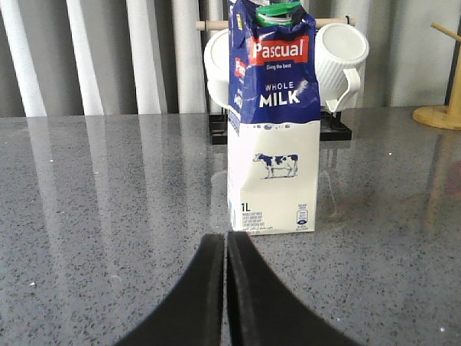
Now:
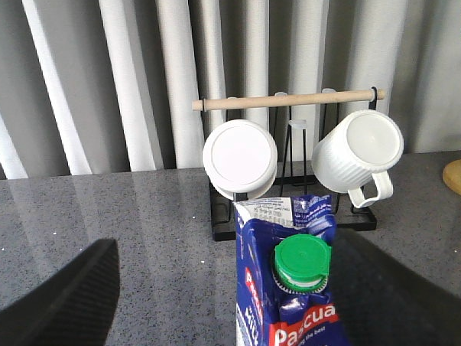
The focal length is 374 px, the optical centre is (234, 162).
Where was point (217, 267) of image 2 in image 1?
[213, 156]
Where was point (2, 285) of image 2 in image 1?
[26, 163]
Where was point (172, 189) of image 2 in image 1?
[175, 122]
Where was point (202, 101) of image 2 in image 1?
[204, 21]
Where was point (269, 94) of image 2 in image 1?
hidden
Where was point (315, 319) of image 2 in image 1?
[283, 54]
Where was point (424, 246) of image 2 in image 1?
[392, 146]
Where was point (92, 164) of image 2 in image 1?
[104, 106]
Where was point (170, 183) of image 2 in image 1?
[173, 119]
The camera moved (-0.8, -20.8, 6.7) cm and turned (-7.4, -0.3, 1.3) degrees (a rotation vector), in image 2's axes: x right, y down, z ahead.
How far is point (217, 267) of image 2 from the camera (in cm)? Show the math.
Match in image 1: (213, 156)
Lens distortion: small
With the camera's turn undone = (213, 156) rotated by (7.4, 0.3, -1.3) degrees = (214, 108)
Parallax in y = 108 - 267 = -159 px
Pixels from centre = 108 - 162 = -54 px
Depth = (focal length * move down - pixels from centre * move ahead) / parallax = (374 * (-20.8) - (-54) * 6.7) / (-159) = (-7779.2 - (-361.8)) / (-159) = -7417.4 / (-159) = 46.7 cm
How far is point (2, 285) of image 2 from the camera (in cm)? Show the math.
Match in image 1: (26, 163)
Lens distortion: small
With the camera's turn undone = (26, 163) rotated by (7.4, 0.3, -1.3) degrees = (27, 119)
Parallax in y = 119 - 285 = -166 px
Pixels from centre = 119 - 162 = -43 px
Depth = (focal length * move down - pixels from centre * move ahead) / parallax = (374 * (-20.8) - (-43) * 6.7) / (-166) = (-7779.2 - (-288.1)) / (-166) = -7491.1 / (-166) = 45.1 cm
